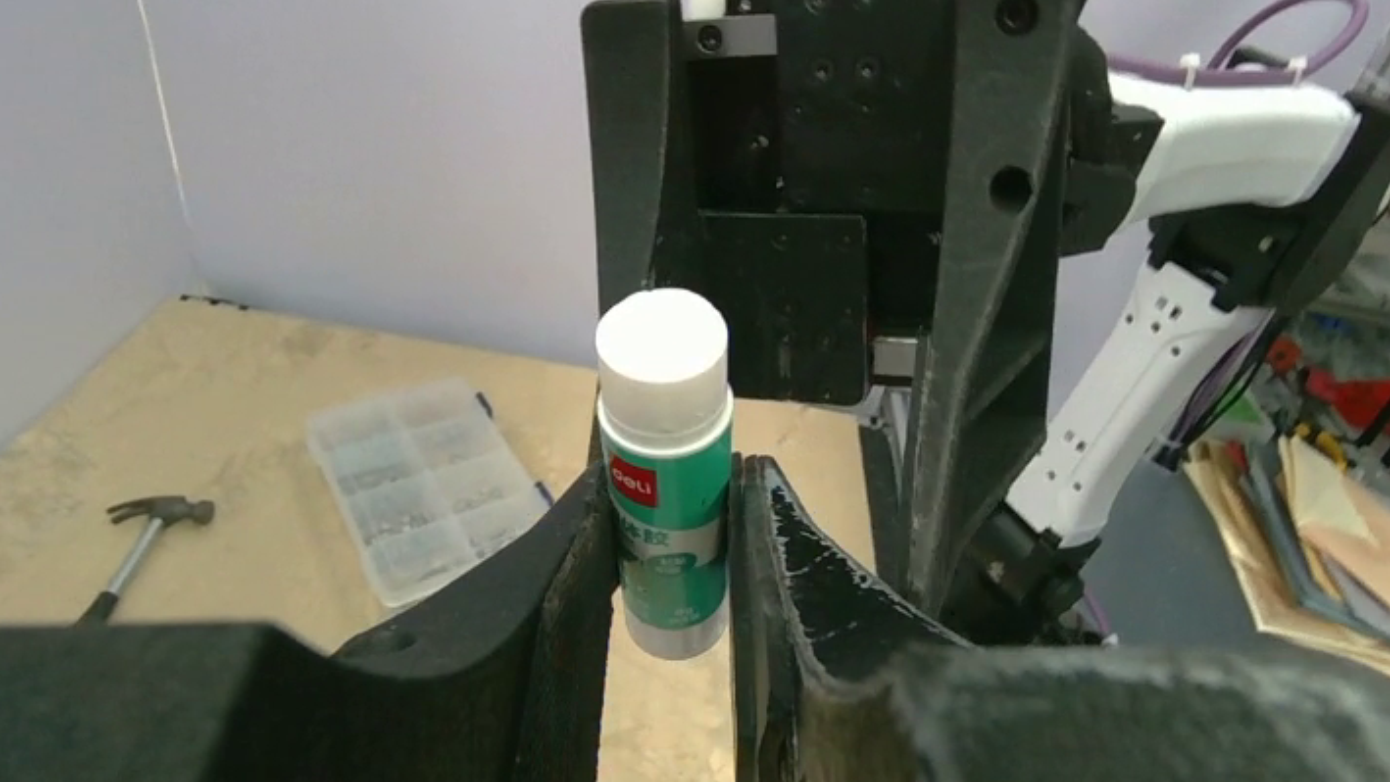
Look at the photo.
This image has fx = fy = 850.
How wide is the glue stick @ (665, 392) from the gripper's point of view? 1.7 centimeters.
I want the one farther from the camera, the hammer @ (167, 510) or the envelope @ (1363, 536). The envelope.
What's the depth of the glue stick @ (665, 392) in this frame? 10.8 centimeters.
